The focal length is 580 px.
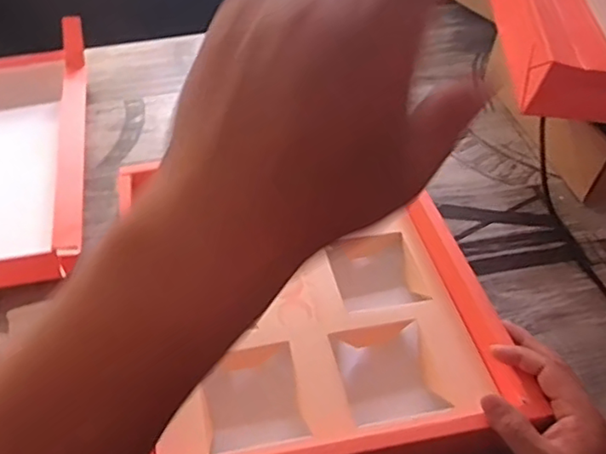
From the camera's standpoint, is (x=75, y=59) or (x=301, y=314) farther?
(x=75, y=59)

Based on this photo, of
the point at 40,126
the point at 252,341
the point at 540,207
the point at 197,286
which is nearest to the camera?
the point at 197,286

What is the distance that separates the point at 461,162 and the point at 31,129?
1.904ft

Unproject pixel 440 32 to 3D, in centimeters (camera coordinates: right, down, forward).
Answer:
(22.4, -32.3, 98.0)

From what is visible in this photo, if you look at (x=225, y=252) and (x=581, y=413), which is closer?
(x=225, y=252)

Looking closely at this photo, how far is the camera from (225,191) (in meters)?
0.188

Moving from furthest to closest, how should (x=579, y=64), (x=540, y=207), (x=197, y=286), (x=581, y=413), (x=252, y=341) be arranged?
1. (x=540, y=207)
2. (x=579, y=64)
3. (x=252, y=341)
4. (x=581, y=413)
5. (x=197, y=286)

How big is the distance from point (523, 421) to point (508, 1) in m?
0.488

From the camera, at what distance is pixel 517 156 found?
2.488 ft

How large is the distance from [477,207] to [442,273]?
142 mm

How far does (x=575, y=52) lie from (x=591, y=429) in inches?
14.75

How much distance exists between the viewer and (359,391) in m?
0.542

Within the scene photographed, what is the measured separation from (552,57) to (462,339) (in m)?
0.294

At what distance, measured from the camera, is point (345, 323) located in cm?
55.0

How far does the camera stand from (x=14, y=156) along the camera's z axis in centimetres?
74.2

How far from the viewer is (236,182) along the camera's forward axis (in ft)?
0.618

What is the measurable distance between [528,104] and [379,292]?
250mm

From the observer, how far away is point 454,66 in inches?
35.33

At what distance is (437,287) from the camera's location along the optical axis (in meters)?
0.584

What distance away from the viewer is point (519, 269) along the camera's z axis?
0.649 m

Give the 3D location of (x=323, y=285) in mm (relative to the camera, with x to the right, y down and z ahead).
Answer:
(18, 57, 573)

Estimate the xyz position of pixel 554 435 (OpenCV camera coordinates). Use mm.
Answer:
(183, 153, 449)

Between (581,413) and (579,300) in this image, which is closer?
(581,413)
